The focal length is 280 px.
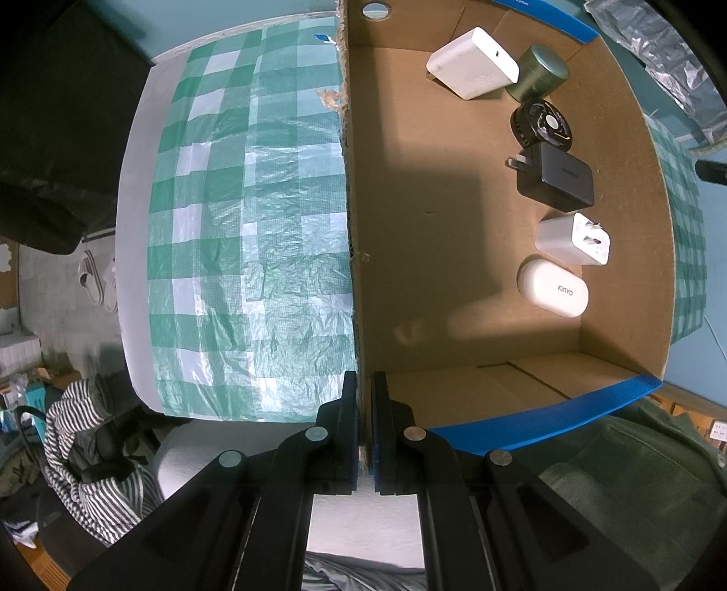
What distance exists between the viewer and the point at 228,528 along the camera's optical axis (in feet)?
0.147

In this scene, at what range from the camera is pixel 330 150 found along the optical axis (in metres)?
0.186

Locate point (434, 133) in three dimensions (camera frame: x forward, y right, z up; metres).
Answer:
(0.185, 0.058, 0.136)

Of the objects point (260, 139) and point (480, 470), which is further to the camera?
point (260, 139)

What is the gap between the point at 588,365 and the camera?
17.3cm

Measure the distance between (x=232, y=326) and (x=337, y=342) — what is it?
0.082 metres

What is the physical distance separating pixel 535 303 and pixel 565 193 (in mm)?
91

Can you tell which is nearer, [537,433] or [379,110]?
[537,433]

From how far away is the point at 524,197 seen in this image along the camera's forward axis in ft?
0.634

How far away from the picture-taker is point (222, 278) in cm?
19.3

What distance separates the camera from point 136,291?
0.189m

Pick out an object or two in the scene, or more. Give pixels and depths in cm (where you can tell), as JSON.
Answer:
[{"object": "striped garment", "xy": [76, 408]}, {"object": "small black fan", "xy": [543, 125], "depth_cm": 15.9}, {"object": "checked cloth", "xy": [255, 227], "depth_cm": 19.0}, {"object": "white Kinyo case", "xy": [552, 289], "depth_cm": 17.6}, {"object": "cardboard box", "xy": [455, 255], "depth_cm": 19.6}, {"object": "white plug adapter", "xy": [575, 239], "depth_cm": 15.0}]

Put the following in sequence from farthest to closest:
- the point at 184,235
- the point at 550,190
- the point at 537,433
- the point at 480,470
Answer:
the point at 184,235
the point at 550,190
the point at 537,433
the point at 480,470

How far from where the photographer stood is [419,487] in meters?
0.063

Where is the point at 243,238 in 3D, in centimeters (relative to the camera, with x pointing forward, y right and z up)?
(19.0, -8.7, 5.0)

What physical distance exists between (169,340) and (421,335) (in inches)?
8.13

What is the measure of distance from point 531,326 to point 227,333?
247mm

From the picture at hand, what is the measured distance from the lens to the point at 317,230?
0.192m
